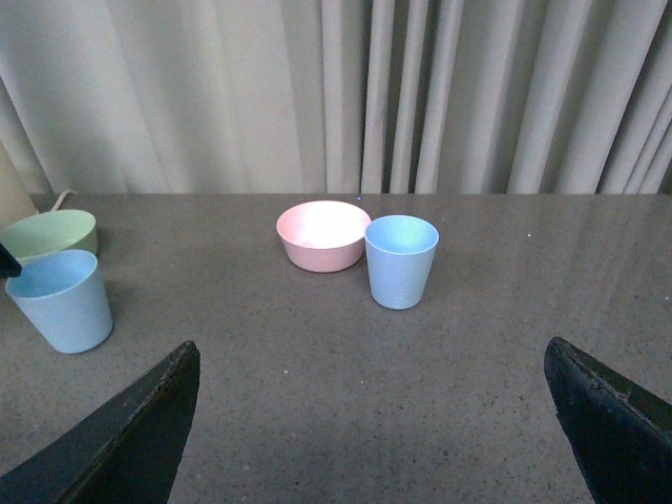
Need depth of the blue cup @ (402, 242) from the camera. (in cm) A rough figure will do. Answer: around 48 cm
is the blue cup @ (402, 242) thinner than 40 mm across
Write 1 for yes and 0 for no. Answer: 0
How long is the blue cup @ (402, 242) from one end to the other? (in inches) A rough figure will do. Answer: around 4 in
